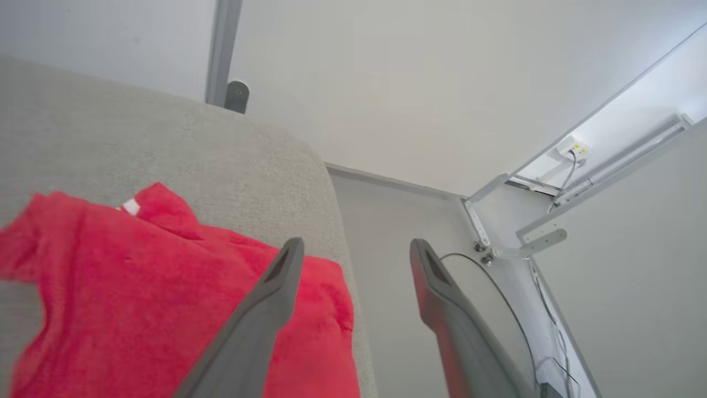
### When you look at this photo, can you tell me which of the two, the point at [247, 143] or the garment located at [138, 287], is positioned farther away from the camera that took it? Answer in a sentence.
Seen from the camera, of the point at [247, 143] and the garment located at [138, 287] the further one is the point at [247, 143].

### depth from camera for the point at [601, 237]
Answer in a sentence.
Seen from the camera, the point at [601, 237] lies at a depth of 61.8 centimetres.

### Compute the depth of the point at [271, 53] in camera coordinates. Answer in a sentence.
The distance from the camera to the point at [271, 53] is 57.1 centimetres.

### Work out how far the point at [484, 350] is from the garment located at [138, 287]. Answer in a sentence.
The distance from the point at [484, 350] to the garment located at [138, 287] is 19.5 centimetres.

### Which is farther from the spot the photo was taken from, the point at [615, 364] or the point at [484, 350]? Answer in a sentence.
Of the pair the point at [615, 364] and the point at [484, 350], the one farther out is the point at [615, 364].

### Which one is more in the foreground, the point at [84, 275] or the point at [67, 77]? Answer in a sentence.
From the camera's viewpoint, the closer of the point at [84, 275] and the point at [67, 77] is the point at [84, 275].

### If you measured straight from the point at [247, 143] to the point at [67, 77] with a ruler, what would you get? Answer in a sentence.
The 3D distance between the point at [247, 143] and the point at [67, 77] comes to 19.4 centimetres.

